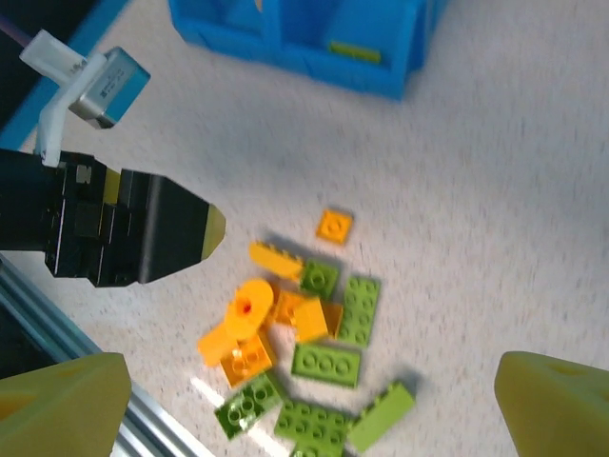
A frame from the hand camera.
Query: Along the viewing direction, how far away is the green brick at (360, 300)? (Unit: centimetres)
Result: Depth: 36.0 centimetres.
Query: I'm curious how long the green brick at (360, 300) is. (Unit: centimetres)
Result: Roughly 6.3 centimetres.
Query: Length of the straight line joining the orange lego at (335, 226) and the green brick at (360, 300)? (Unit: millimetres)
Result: Straight line: 80 millimetres.
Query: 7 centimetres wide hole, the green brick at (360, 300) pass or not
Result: yes
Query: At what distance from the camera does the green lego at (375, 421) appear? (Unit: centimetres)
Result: Its depth is about 30.8 centimetres.
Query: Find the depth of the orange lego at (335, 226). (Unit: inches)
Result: Its depth is about 15.3 inches.
